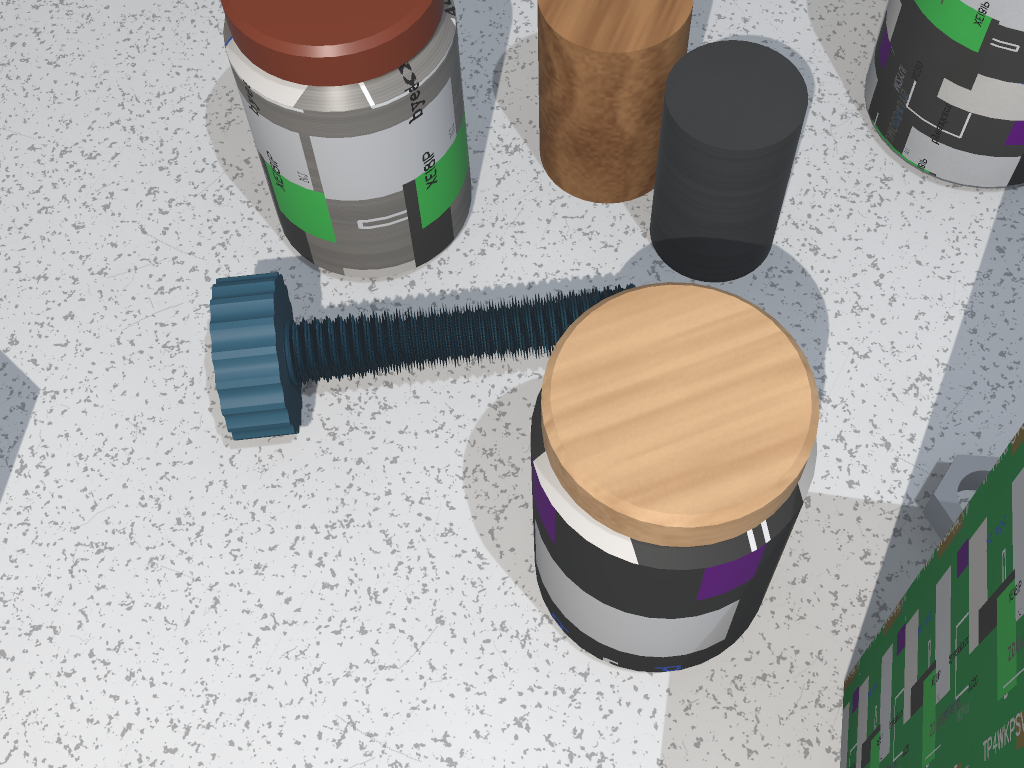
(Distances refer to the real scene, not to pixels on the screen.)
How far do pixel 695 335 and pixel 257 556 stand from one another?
0.518 feet

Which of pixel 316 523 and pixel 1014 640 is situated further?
pixel 316 523

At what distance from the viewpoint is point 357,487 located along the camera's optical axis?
15.48 inches

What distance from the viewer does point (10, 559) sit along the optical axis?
38.5 cm

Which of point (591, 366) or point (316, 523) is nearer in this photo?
point (591, 366)

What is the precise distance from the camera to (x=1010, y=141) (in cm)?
41.2

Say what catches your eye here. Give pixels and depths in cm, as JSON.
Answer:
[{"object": "cylinder", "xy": [606, 91], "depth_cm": 39.1}]

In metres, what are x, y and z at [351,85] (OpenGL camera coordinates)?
(-0.042, 0.079, -0.349)

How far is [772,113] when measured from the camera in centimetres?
37.1

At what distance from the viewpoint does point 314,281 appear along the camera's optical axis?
429 mm

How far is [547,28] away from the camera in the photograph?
1.262 feet

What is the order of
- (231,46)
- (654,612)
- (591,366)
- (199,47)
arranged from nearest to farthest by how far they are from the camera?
(591,366) < (654,612) < (231,46) < (199,47)

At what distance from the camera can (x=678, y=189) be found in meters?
0.392

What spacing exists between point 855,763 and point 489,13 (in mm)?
291

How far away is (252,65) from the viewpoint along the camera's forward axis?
1.163 feet

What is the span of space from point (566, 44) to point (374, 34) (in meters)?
0.068

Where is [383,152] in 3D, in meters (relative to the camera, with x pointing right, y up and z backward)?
(-0.036, 0.065, -0.369)

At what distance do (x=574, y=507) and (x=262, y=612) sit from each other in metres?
0.124
